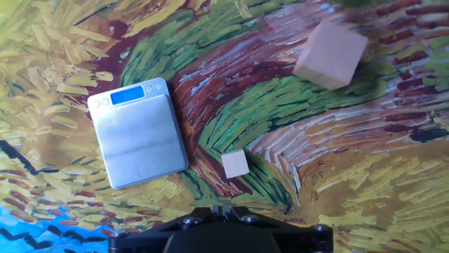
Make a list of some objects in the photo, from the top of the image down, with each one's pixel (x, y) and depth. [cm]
- small wooden cube: [330, 57], 36.9 cm
- silver digital scale: [138, 134], 41.3 cm
- small wooden cube: [235, 163], 40.0 cm

